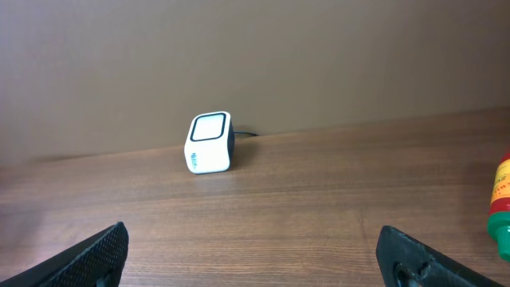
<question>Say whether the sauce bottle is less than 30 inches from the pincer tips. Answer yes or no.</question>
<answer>Yes</answer>
